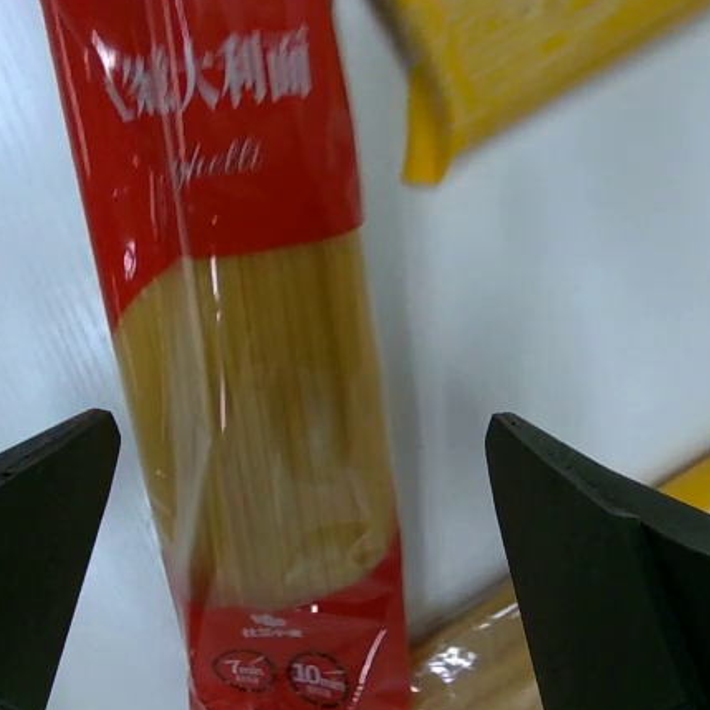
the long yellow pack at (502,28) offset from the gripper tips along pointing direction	2.5 inches
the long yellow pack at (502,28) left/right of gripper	right
